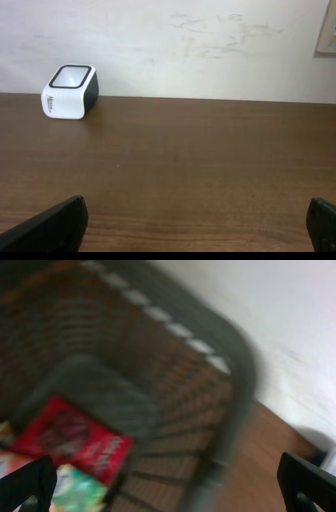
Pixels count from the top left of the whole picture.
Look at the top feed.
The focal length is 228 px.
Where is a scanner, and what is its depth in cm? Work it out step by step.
Position in the image: (70, 91)
Opposite edges: (42, 92), (98, 92)
Size in the image = 98 - 42 = 56 px
Actual size ~ 12.1 cm
Distance = focal length * actual size / size in the image = 228 * 12.1 / 56 = 49.3 cm
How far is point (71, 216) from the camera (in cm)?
8.4
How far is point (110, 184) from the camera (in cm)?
33.4
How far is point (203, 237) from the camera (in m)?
0.267
